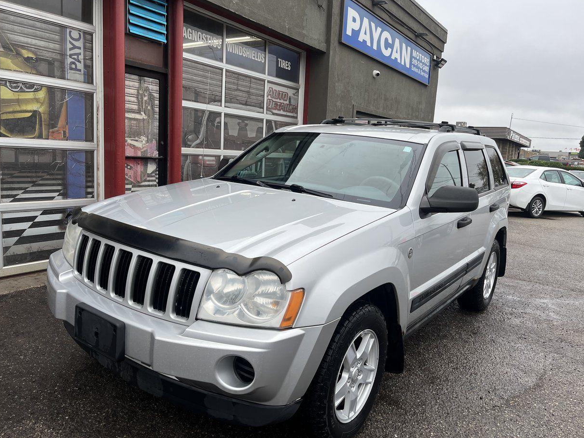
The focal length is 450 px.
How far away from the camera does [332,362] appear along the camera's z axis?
207 cm

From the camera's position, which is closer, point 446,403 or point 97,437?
point 97,437

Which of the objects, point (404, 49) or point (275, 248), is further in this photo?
point (404, 49)

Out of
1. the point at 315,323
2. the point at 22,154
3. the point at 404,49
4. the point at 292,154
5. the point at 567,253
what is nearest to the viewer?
the point at 315,323

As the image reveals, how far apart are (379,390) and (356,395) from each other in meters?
0.48

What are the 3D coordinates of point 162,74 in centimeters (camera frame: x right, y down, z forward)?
(-172, -191, 599)

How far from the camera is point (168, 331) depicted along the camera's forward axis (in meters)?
1.93

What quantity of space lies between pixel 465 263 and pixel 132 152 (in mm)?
4247

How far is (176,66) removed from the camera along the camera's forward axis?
598cm

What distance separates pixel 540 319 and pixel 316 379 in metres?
3.47

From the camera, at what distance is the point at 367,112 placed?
423 inches

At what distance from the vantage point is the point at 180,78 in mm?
6081

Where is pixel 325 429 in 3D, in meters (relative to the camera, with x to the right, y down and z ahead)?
(0.16, 0.99, 2.15)

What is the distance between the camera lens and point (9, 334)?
338 centimetres

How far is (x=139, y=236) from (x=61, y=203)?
355 cm

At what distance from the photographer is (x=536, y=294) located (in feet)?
17.7

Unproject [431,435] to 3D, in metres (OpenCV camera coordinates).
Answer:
(0.78, 1.21, 2.54)

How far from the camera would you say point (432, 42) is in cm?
1378

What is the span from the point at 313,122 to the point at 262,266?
7.44 meters

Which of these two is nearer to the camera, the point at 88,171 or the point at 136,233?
the point at 136,233

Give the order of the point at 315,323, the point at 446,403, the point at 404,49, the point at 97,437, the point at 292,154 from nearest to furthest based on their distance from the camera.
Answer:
the point at 315,323 < the point at 97,437 < the point at 446,403 < the point at 292,154 < the point at 404,49

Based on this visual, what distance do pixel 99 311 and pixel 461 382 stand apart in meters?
2.42

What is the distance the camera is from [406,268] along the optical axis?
8.64ft
